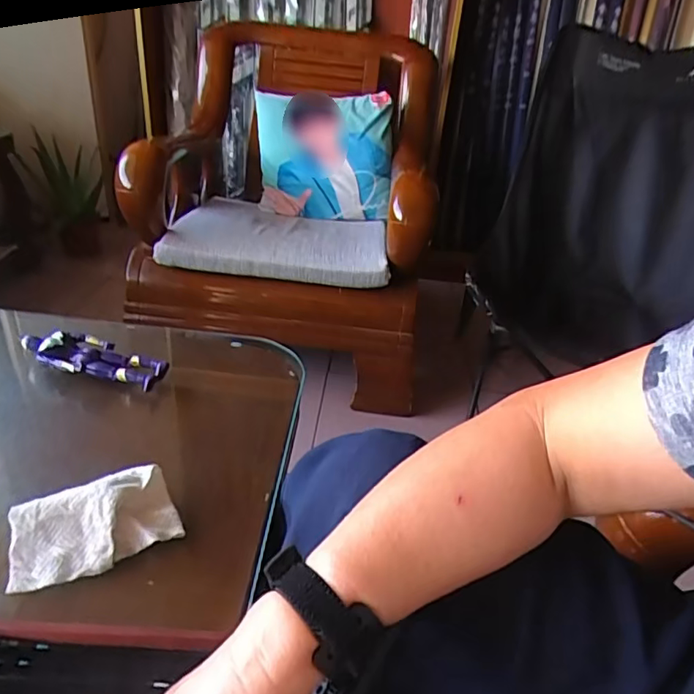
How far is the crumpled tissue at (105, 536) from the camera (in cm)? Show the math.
Opposite edges: (7, 560), (175, 506)
Actual size ≈ 14.4 cm
Size in the image = √((175 − 7)² + (560 − 506)²) = 176 px
Focal length ≈ 540 px
Depth = focal length × actual size / size in the image = 540 × 14.4 / 176 = 44.2 cm
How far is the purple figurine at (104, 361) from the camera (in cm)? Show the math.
Opposite edges: (20, 339), (165, 375)
Actual size ≈ 17.4 cm
Size in the image = √((165 − 20)² + (375 − 339)²) = 149 px
Depth = focal length × actual size / size in the image = 540 × 17.4 / 149 = 63.1 cm
